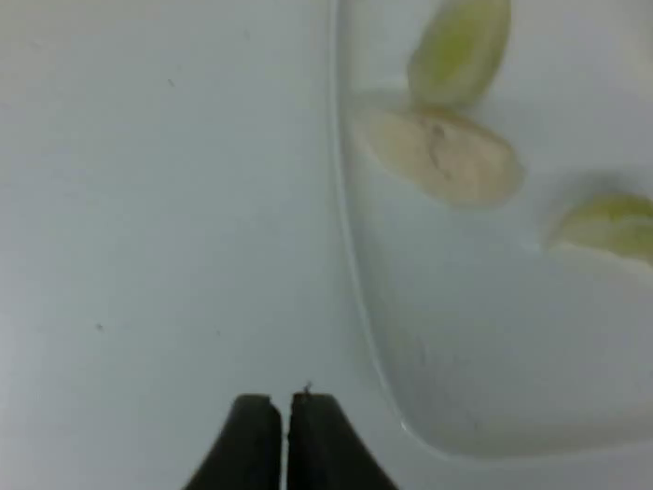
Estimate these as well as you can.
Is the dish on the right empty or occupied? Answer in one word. Occupied
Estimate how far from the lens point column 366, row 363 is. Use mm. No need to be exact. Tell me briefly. 318 millimeters from the camera.
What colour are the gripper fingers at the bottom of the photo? The gripper fingers are black.
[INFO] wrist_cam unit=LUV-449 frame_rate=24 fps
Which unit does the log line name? The log line names unit LUV-449.
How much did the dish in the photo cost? The photo can't tell us what the dish cost.
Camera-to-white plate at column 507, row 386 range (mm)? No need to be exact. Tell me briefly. Looks like 331 millimeters.
